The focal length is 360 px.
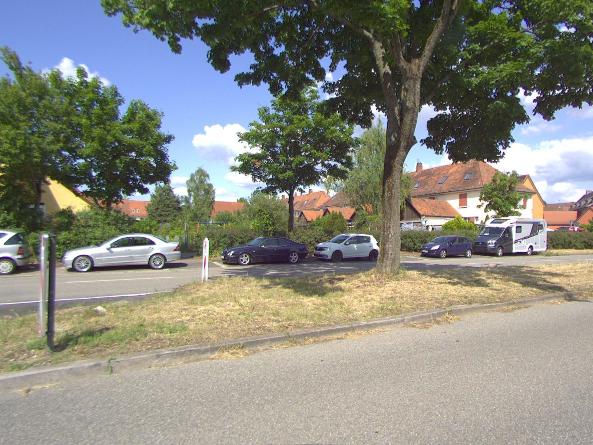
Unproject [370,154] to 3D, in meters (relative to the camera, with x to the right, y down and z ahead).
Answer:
(7.80, -6.88, 38.34)

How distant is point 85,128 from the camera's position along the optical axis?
15645mm

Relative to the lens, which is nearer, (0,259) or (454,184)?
(0,259)

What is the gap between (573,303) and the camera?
7.09 m

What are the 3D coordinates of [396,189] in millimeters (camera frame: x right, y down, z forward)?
(2484, -776, 8950)

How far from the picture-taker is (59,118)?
1623cm

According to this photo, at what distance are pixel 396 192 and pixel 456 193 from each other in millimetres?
38047

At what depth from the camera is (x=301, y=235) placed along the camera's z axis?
22.4 meters

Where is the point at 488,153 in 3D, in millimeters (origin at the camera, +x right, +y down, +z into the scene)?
(5796, -1990, 10761)

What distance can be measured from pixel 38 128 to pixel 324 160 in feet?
47.3

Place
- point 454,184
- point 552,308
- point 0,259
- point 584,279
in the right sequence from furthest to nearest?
point 454,184
point 0,259
point 584,279
point 552,308

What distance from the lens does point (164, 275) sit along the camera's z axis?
37.4 ft

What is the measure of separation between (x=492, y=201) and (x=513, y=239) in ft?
16.4

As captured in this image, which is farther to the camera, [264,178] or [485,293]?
[264,178]

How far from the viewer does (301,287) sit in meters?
7.54

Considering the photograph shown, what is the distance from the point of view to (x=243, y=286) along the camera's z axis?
25.2 ft

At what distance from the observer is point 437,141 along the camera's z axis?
12428 mm

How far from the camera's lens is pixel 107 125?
16.5m

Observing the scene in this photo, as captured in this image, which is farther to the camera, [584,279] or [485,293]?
[584,279]

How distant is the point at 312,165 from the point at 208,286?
16.1 meters

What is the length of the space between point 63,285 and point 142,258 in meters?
6.38

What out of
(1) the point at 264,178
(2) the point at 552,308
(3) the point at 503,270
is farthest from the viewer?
(1) the point at 264,178

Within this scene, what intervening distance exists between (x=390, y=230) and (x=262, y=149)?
14.3 meters
